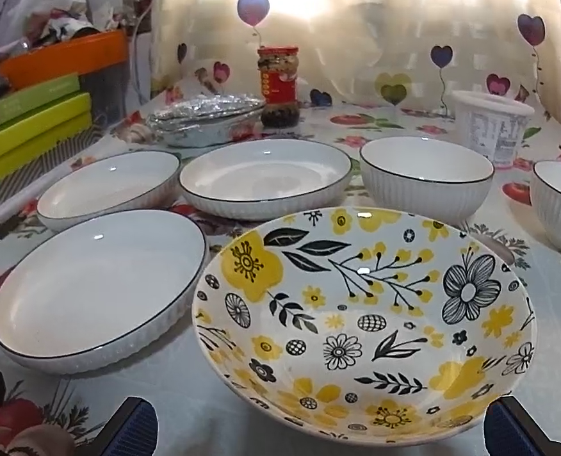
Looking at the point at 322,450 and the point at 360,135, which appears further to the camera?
the point at 360,135

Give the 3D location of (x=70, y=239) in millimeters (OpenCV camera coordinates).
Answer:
(-188, 4, 317)

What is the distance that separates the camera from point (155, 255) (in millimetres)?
308

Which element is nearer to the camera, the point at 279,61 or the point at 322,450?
the point at 322,450

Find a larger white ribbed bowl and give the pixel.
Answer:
(426, 176)

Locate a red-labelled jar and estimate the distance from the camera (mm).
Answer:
(278,88), 608 mm

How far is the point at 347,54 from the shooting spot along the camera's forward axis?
2.302 ft

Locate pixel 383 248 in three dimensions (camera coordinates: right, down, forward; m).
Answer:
(0.070, 0.013, 0.261)

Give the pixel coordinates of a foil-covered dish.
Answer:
(207, 114)

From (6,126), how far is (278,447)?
623 millimetres

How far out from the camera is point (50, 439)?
0.561 ft

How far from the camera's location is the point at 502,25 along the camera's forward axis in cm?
59.3

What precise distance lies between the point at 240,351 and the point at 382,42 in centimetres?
67.4

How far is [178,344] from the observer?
234 millimetres

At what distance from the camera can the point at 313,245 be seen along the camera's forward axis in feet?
0.86

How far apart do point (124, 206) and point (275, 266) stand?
18.3cm

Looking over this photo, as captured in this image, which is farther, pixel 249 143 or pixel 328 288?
pixel 249 143

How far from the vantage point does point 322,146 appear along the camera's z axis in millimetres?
442

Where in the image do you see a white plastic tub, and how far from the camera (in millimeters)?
(495,126), 440 millimeters

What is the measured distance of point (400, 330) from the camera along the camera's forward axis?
22.0 centimetres

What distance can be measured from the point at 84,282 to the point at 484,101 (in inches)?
19.11

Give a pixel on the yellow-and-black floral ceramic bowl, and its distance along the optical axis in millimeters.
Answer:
(364,325), 225 millimeters
